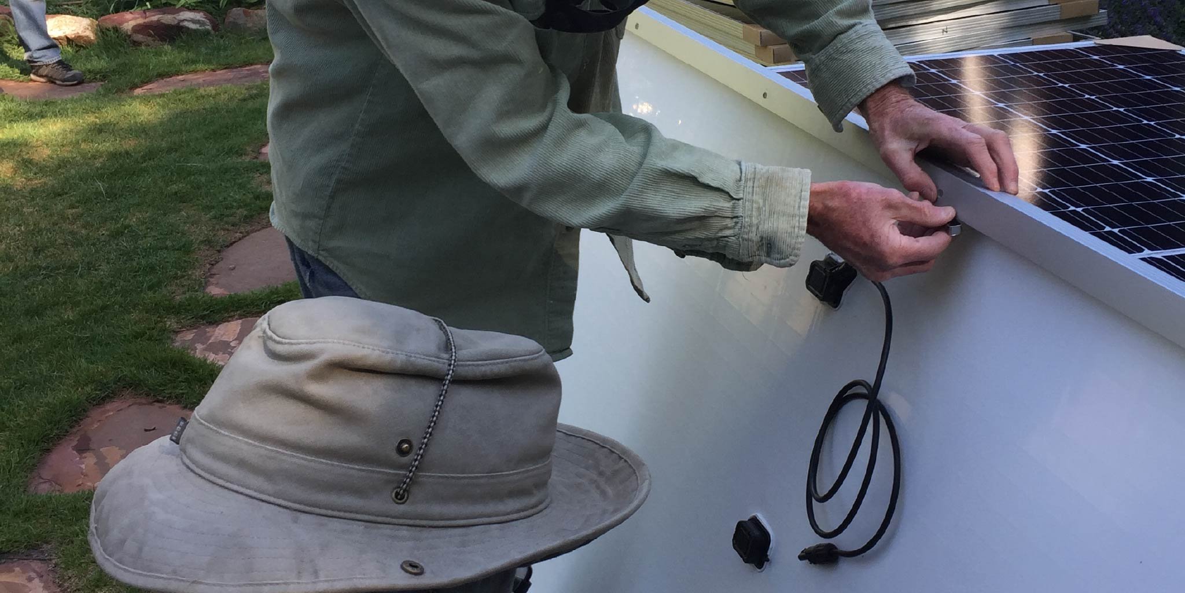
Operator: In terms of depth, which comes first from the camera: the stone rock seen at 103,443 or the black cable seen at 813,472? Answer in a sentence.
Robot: Between the stone rock seen at 103,443 and the black cable seen at 813,472, the one closer to the camera is the black cable.
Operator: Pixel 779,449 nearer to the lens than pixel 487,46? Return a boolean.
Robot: False
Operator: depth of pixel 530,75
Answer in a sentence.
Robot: The estimated depth of pixel 530,75 from the camera is 1.05 m.
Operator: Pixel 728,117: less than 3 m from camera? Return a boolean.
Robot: True
